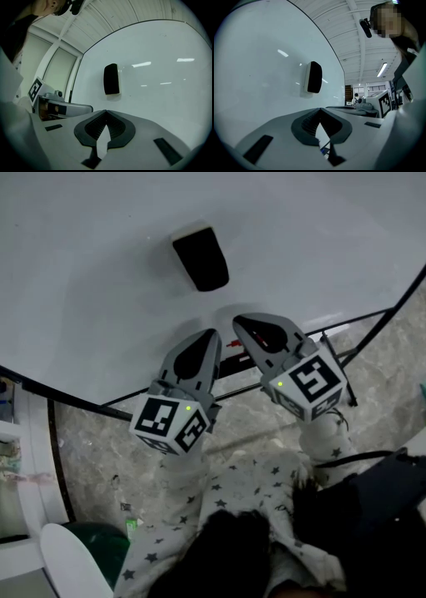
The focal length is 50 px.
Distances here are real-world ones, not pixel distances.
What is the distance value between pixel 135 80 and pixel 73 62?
63.66 inches

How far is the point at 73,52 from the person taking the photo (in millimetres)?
1128

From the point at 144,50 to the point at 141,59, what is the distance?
0.049 metres

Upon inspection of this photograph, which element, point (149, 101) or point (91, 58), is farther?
point (91, 58)

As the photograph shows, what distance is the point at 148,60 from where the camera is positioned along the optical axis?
0.134m

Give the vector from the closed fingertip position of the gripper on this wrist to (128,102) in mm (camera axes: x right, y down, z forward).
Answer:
(76, 0, 36)

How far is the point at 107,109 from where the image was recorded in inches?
7.03

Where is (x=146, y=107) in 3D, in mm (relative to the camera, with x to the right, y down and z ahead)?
(111, 61, 108)

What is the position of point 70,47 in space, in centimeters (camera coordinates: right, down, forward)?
(-101.1, -102.7, 102.2)

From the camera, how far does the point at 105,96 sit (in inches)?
7.90

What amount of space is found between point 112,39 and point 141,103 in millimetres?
427

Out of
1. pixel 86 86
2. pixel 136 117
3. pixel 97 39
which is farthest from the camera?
pixel 97 39

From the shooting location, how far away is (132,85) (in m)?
0.151

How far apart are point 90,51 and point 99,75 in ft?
1.256

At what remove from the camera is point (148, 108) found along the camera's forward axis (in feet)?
0.346

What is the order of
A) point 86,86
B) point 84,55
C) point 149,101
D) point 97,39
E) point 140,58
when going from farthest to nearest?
point 97,39, point 84,55, point 86,86, point 140,58, point 149,101

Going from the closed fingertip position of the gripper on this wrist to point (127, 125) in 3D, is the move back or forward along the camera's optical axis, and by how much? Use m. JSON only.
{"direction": "back", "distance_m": 0.056}

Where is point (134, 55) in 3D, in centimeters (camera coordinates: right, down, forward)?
(11.3, -11.7, 17.1)

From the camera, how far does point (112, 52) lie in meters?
0.258

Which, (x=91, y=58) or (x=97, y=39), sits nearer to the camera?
(x=91, y=58)

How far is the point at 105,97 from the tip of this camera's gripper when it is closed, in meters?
0.095

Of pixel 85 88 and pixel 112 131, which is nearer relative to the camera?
pixel 112 131

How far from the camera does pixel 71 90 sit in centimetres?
111.7

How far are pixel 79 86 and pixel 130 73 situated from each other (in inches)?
14.98

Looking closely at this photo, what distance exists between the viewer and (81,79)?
1.278 feet

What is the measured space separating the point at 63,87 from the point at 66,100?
32.4cm

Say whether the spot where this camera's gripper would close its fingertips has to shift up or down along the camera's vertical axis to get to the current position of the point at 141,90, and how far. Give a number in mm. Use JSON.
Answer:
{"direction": "up", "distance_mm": 36}
